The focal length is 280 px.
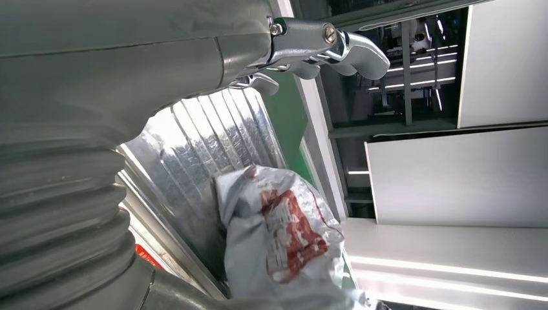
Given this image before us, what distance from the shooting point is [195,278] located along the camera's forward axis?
0.30 m

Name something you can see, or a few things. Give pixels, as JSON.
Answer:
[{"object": "parcel", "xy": [285, 236]}]
